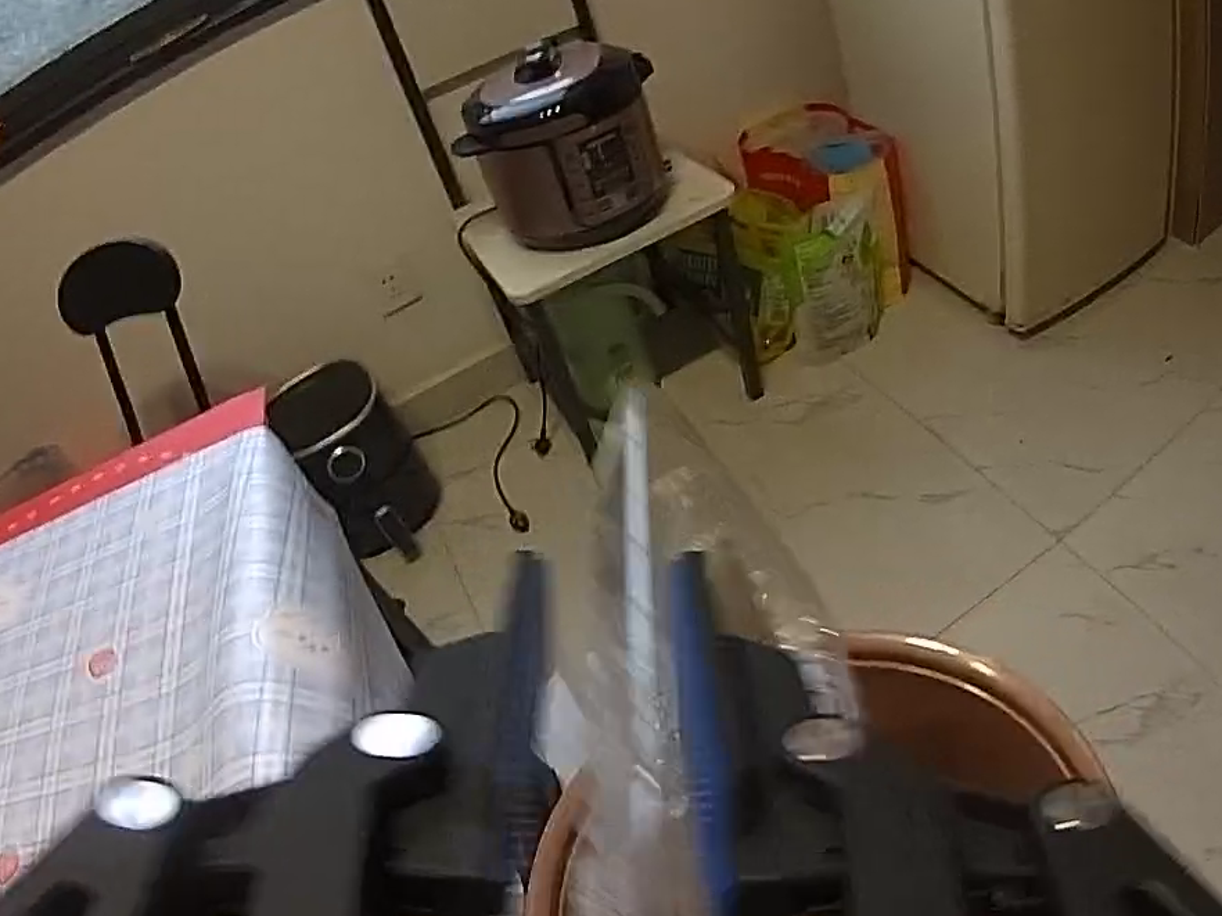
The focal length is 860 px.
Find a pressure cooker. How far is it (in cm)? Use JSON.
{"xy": [561, 137], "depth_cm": 113.1}
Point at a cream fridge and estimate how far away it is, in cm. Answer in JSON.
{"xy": [1001, 7], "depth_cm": 105.7}
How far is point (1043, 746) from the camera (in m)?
0.31
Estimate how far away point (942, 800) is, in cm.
6.8
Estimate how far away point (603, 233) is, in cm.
123.5
